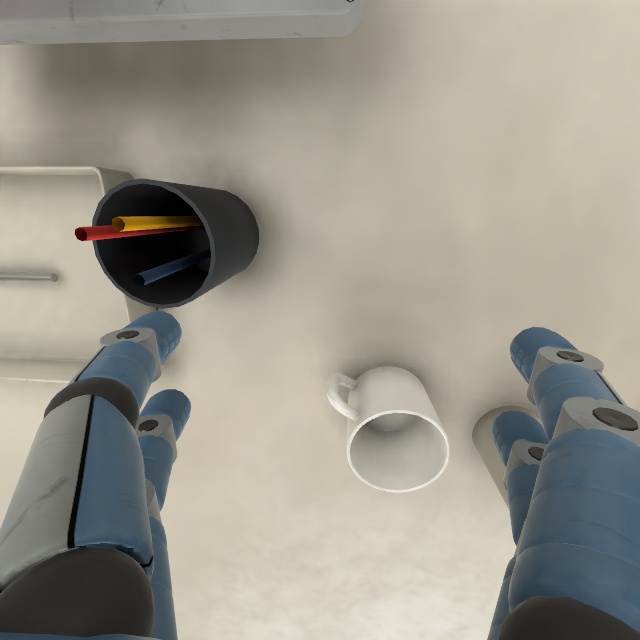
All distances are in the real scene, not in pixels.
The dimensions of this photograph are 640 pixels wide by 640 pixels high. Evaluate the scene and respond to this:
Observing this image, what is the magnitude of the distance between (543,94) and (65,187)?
1.524 ft

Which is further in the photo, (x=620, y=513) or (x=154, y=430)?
(x=154, y=430)

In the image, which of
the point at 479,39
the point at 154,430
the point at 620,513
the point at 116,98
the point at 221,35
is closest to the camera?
the point at 620,513

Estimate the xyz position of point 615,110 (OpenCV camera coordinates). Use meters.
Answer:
(0.256, -0.181, 0.277)

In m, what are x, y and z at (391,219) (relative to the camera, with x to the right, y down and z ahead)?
(0.072, -0.101, 0.320)

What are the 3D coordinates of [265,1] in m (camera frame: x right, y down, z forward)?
(-0.028, -0.161, 0.162)

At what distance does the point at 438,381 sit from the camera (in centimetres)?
37.6

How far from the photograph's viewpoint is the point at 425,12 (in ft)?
0.87

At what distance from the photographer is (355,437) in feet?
1.17

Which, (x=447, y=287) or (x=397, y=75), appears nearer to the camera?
(x=397, y=75)

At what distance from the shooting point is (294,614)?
540 mm

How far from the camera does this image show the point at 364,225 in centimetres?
32.4

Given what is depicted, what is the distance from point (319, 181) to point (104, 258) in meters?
0.20

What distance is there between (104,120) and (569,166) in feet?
1.45

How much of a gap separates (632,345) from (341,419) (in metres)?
0.33

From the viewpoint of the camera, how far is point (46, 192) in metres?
0.34

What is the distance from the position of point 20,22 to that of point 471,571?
2.377 feet

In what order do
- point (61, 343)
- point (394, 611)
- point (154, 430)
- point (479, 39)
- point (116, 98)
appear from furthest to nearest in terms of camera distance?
1. point (394, 611)
2. point (61, 343)
3. point (116, 98)
4. point (479, 39)
5. point (154, 430)

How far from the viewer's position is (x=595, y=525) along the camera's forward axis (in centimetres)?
4.4

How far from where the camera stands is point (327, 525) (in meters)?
0.47

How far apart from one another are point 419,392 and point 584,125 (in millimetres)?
282

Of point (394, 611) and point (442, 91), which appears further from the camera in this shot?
point (394, 611)

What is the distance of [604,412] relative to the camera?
0.224ft
